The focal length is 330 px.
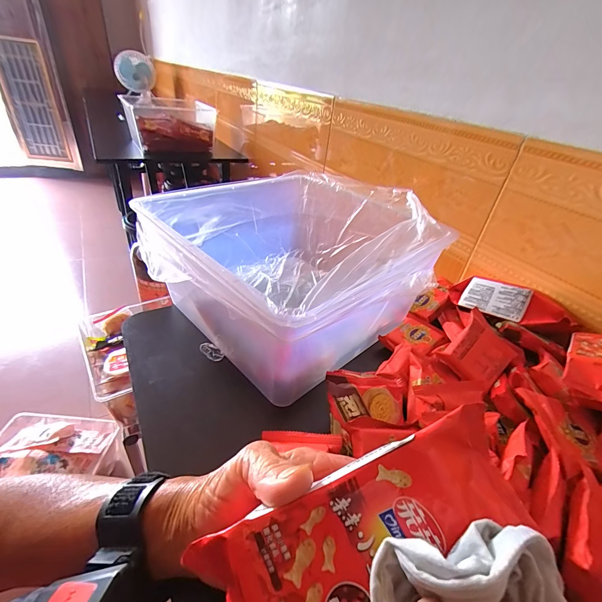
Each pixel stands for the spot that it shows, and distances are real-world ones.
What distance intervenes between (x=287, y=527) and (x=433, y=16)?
2.280 feet

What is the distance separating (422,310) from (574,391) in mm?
213

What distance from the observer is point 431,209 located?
0.56m

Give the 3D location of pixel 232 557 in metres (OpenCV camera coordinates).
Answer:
(-0.031, 0.117, 0.148)

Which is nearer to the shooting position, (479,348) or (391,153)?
(479,348)

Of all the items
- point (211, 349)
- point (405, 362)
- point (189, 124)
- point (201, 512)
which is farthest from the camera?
point (189, 124)

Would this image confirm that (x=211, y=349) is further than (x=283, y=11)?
No

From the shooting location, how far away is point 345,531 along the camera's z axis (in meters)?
0.15

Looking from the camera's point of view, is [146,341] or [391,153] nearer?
[146,341]

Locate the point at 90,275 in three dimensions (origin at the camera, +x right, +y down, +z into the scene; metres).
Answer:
(-1.167, -0.140, 1.808)

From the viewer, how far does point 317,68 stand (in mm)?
784

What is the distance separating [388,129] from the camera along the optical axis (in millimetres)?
612

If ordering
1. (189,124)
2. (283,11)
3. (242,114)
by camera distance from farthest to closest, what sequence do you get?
(242,114) > (189,124) > (283,11)

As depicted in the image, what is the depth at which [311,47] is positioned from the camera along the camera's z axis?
0.77 metres

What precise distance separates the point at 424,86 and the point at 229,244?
1.396ft

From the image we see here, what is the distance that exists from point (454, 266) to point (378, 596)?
0.52m

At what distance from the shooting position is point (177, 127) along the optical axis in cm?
111.4

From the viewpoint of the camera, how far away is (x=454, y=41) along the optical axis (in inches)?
19.50

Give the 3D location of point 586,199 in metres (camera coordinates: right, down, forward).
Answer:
(0.334, -0.119, 0.381)

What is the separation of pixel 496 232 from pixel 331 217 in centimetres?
24.9

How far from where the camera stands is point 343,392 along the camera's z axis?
31.0 centimetres

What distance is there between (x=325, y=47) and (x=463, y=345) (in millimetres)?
734

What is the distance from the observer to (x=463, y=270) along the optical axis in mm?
541
